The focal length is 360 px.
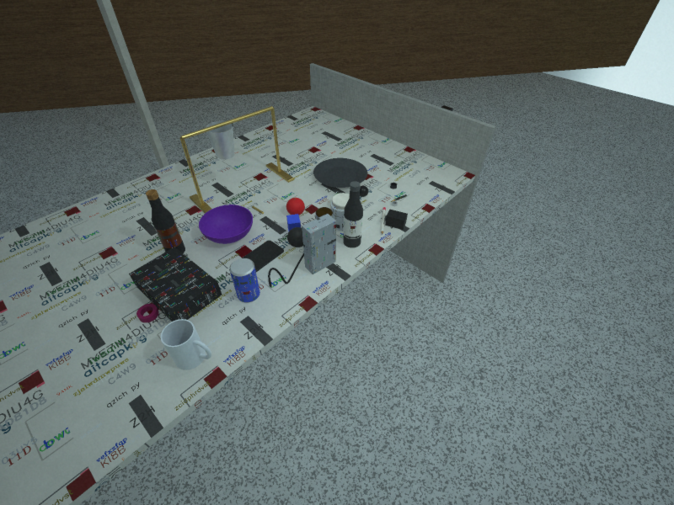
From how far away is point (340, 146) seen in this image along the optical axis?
1687 millimetres

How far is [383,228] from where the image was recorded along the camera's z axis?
1.264 m

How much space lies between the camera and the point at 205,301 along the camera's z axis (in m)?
1.018

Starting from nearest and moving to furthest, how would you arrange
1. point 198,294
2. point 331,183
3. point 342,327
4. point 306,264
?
1. point 198,294
2. point 306,264
3. point 331,183
4. point 342,327

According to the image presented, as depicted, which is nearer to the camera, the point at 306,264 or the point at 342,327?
the point at 306,264

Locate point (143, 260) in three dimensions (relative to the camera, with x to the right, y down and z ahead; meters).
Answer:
(-0.614, 0.025, 1.156)

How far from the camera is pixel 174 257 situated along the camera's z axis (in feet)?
3.552

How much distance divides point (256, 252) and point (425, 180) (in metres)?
0.756

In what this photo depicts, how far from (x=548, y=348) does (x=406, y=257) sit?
2.719ft

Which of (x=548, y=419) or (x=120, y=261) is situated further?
(x=548, y=419)

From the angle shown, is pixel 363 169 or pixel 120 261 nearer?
pixel 120 261

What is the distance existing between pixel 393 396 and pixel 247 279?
0.926 m

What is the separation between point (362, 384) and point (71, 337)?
108.5 centimetres

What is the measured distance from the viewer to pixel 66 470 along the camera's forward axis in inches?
29.07

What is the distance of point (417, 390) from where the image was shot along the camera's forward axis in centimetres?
157.1

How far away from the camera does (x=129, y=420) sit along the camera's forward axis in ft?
2.652

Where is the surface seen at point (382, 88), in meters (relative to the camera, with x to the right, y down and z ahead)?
(0.202, -0.735, 1.633)

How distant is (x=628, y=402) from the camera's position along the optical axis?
1.541 m

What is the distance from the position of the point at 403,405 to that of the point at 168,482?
3.057 feet

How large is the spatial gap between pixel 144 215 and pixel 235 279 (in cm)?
58.2

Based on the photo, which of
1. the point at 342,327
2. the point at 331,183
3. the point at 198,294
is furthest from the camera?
the point at 342,327

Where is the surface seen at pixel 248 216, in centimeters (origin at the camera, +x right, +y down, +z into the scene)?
(-30.7, -12.4, 125.6)

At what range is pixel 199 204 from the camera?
52.99 inches
